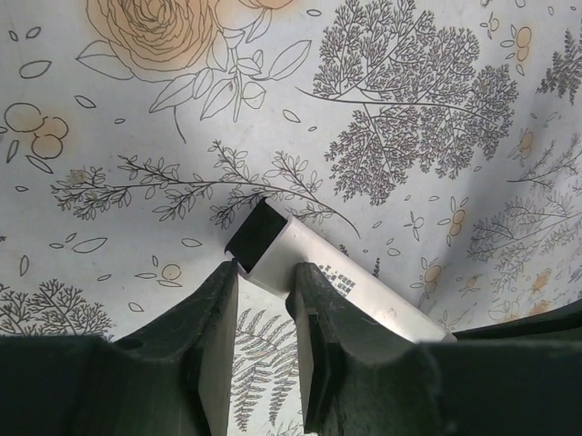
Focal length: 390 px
Q: How far does the camera sit from point (59, 317)?
[a] 86 mm [b] 136 mm [c] 35 mm [d] 55 mm
A: [b] 136 mm
Q: How far does the camera sit from point (120, 254)?
[a] 139 mm [b] 87 mm
A: [a] 139 mm
Q: How far does the camera sit from point (144, 304)?
[a] 151 mm [b] 104 mm
A: [a] 151 mm
Q: How far does the camera sit from point (48, 352)?
[a] 32 mm [b] 21 mm
A: [a] 32 mm
Q: How far does the camera sit from point (135, 70)?
[a] 209 mm [b] 120 mm [c] 365 mm [d] 69 mm
A: [b] 120 mm
Q: How far does the camera sit from point (57, 314)?
[a] 77 mm [b] 136 mm
A: [b] 136 mm
